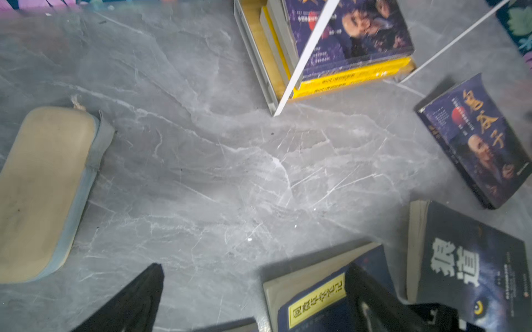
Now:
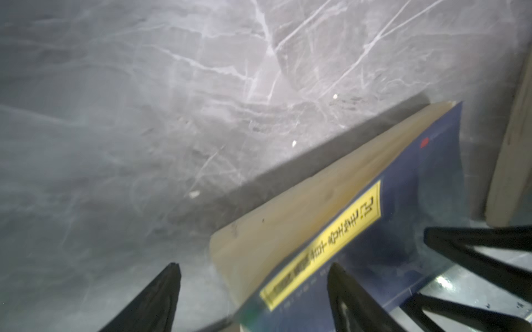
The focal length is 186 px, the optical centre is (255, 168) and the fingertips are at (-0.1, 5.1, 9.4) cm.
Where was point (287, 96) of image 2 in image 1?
[294, 206]
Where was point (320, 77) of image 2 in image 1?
[308, 200]
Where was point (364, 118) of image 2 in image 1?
[328, 221]
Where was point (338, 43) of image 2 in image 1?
[316, 188]
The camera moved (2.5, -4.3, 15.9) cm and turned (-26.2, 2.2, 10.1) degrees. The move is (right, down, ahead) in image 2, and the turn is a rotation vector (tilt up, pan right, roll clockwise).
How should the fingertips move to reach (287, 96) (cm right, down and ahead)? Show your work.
Same point in image 1: (294, 206)
Lens distortion: small, but non-square pixels can throw off triangulation
Depth ≈ 11.6 cm
Right of the camera ≈ 2.0 cm
Down from the camera ≈ -4.2 cm
Offset = (right, down, depth) − fingertips = (2.0, -4.2, 11.6) − (-0.1, 5.1, 9.4) = (2.1, -9.3, 2.2) cm
Between the fingers? no
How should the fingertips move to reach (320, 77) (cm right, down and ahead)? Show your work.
Same point in image 1: (308, 200)
Lens distortion: small, but non-square pixels can throw off triangulation
Depth ≈ 11.8 cm
Right of the camera ≈ 4.2 cm
Down from the camera ≈ -5.4 cm
Offset = (right, down, depth) − fingertips = (4.2, -5.4, 11.8) − (-0.1, 5.1, 9.4) = (4.3, -10.5, 2.4) cm
Between the fingers? no
